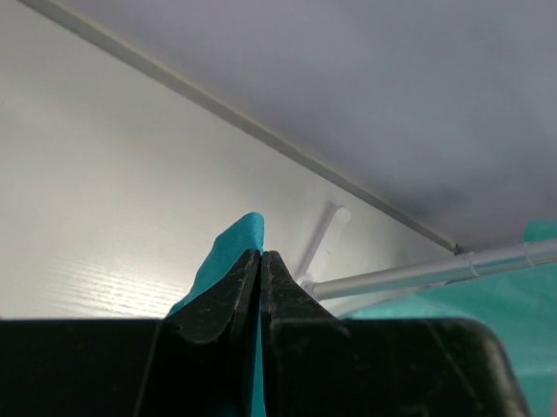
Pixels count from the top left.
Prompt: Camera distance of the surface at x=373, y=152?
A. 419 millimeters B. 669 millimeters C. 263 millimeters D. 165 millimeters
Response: B.

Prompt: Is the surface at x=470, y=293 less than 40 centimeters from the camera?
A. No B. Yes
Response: A.

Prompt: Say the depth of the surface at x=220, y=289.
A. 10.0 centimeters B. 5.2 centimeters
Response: A.

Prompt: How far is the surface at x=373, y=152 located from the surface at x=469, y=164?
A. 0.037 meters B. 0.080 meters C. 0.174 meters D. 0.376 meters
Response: C.

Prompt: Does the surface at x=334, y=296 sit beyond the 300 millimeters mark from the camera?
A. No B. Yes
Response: B.

